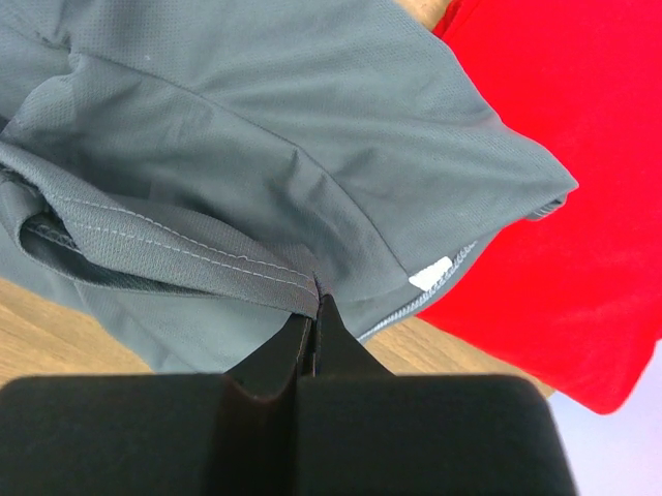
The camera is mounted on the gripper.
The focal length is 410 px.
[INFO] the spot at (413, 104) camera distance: 18.5 cm
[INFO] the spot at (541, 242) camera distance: 23.4 cm
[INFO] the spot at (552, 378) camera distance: 27.4 cm
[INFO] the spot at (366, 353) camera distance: 9.1 cm
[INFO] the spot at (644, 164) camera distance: 23.6 cm
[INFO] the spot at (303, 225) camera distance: 19.5 cm
